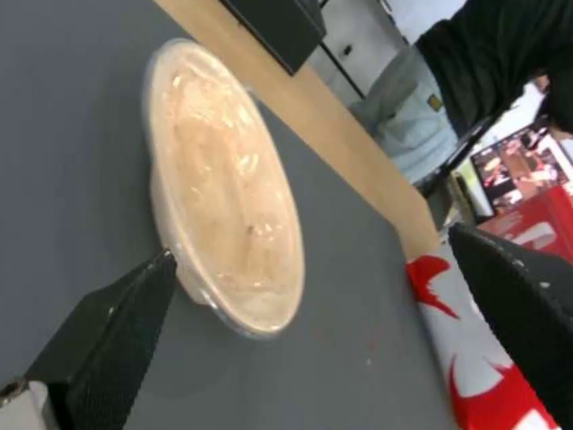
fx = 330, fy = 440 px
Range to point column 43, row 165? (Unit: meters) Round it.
Estimated at 0.23 meters.
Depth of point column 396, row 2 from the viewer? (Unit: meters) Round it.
2.58 meters, roughly.
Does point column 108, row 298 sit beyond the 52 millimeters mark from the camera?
Yes.
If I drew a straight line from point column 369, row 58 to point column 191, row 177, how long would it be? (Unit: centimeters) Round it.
I get 298 centimeters.
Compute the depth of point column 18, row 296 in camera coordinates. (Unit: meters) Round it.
Maybe 0.19 meters.
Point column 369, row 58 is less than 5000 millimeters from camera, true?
Yes.
